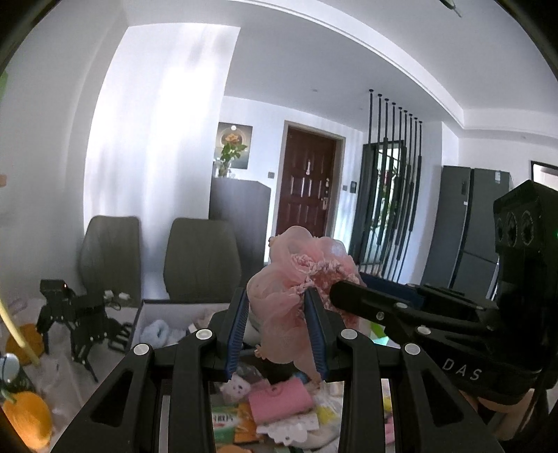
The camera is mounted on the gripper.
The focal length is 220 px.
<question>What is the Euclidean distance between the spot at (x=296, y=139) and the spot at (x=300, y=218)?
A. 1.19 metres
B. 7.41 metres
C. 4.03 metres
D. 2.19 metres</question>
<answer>A</answer>
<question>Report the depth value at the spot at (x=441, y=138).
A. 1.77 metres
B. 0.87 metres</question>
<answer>A</answer>
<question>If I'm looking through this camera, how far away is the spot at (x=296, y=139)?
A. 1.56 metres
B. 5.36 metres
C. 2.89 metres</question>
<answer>C</answer>
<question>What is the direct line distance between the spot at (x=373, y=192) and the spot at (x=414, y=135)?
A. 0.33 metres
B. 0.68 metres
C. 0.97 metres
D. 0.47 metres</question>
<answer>C</answer>
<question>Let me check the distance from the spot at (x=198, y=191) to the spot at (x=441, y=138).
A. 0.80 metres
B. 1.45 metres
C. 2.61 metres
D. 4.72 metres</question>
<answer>C</answer>
